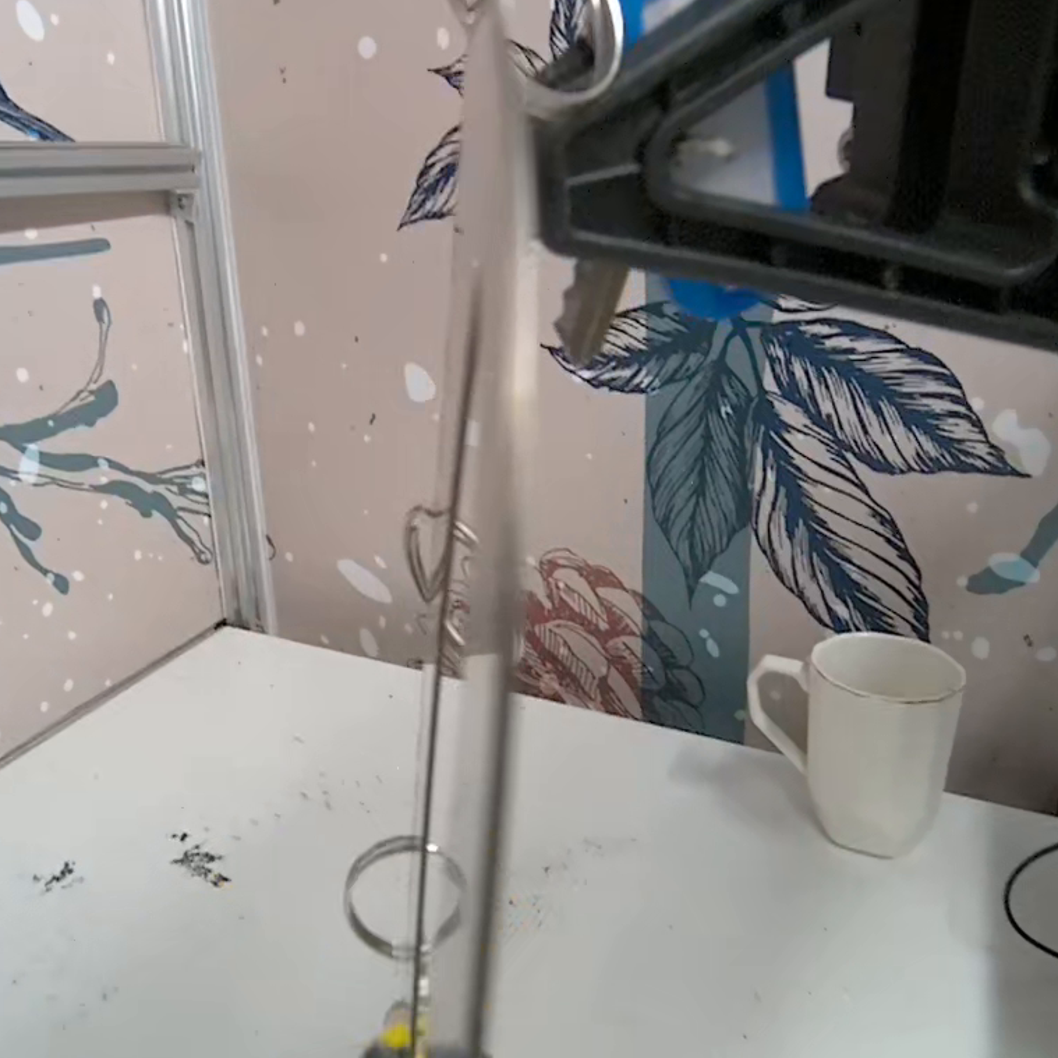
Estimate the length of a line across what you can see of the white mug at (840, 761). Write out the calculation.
Real span ≈ 12.3 cm
Edge pixels: (825, 834), (868, 634)
Apparent span = √((868 - 825)² + (834 - 634)²) = 205 px
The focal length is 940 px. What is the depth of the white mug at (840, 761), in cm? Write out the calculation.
Distance = focal length · real span / apparent span = 940 · 12.3 / 205 = 56.4 cm
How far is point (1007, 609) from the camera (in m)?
0.645
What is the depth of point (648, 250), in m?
0.115
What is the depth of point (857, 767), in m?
0.566
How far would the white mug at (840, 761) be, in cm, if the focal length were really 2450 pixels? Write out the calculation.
Distance = focal length · real span / apparent span = 2450 · 12.3 / 205 = 147.0 cm
